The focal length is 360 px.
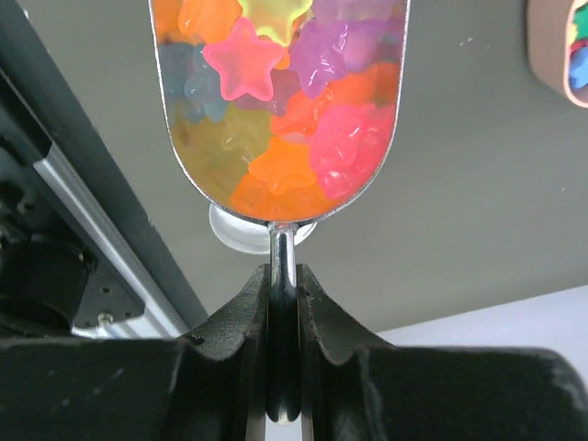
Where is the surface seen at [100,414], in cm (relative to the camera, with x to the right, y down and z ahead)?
(-1.6, 1.6, 3.0)

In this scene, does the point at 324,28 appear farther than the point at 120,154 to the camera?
No

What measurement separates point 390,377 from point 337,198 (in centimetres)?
8.0

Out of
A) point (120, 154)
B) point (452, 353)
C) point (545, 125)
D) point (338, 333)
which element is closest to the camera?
point (452, 353)

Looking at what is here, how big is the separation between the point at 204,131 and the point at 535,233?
0.382 meters

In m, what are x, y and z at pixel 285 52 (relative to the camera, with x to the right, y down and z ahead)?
(-0.002, -0.045, 0.095)

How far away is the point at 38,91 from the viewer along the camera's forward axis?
21.1 centimetres

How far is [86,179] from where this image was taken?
261 mm

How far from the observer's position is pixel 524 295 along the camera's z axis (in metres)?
0.451

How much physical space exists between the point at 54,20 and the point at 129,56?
0.037 meters

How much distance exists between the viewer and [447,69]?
0.762 ft

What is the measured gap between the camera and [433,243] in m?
0.355

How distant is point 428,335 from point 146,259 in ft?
1.228

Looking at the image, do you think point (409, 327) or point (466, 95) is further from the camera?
point (409, 327)

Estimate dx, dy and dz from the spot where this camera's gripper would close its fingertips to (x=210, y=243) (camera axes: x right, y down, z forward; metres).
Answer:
(-0.068, -0.003, 0.161)

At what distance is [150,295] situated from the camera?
346mm

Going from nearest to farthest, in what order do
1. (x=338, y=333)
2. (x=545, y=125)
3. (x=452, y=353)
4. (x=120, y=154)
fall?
(x=452, y=353) → (x=338, y=333) → (x=120, y=154) → (x=545, y=125)

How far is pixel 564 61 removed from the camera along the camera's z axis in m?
0.196

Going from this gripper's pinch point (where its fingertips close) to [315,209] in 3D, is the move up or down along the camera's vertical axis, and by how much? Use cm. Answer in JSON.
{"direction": "up", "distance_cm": 2.4}

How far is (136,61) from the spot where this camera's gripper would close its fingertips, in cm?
15.1

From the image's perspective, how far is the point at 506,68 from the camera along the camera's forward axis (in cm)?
23.7

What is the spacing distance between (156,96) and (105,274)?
171mm

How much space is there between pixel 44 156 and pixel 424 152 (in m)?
0.267

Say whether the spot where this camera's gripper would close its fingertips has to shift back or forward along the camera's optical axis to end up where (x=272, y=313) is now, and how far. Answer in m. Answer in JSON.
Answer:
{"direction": "back", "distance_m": 0.042}

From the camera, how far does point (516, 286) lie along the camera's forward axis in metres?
0.433

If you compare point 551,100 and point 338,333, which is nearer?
point 338,333

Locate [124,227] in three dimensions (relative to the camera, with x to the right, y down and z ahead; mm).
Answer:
(-142, 3, 301)
